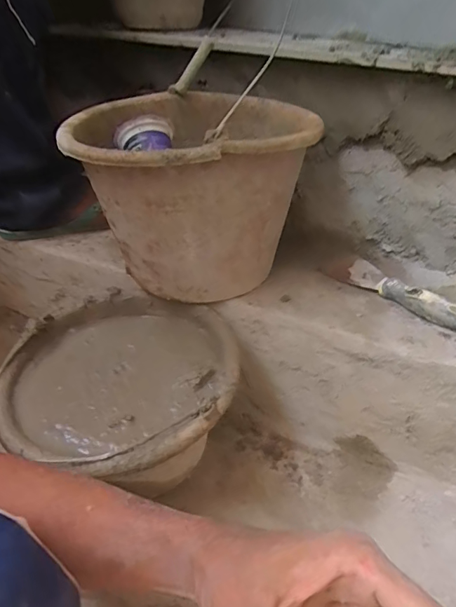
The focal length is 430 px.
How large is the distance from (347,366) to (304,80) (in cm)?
35.1

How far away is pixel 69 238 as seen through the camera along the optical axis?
2.243 feet

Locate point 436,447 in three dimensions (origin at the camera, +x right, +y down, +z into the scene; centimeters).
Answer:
(23.6, 16.4, 49.2)

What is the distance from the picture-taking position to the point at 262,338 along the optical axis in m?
0.542

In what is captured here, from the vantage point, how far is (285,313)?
0.518m

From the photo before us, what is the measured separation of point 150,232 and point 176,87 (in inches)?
9.56

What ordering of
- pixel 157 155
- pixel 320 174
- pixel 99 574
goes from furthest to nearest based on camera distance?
1. pixel 320 174
2. pixel 157 155
3. pixel 99 574

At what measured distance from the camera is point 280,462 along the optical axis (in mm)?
557

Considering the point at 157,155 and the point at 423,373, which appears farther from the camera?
the point at 423,373

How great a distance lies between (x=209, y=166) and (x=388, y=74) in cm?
24.4

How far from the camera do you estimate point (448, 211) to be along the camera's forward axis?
0.504m

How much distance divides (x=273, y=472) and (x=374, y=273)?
0.933 feet

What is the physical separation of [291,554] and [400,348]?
0.286 m

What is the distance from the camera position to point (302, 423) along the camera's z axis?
0.576 metres

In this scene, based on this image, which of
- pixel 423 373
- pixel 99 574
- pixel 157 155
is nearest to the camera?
pixel 99 574

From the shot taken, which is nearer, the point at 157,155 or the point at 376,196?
the point at 157,155

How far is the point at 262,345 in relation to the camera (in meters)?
0.547

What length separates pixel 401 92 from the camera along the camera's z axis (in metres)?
0.479

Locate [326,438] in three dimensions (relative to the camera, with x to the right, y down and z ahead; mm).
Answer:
(128, 175, 563)

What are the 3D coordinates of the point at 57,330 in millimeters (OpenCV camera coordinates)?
(-211, 34, 538)

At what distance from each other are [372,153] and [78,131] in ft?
1.179

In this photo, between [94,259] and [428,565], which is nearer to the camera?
[428,565]

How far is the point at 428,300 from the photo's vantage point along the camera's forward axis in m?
0.490
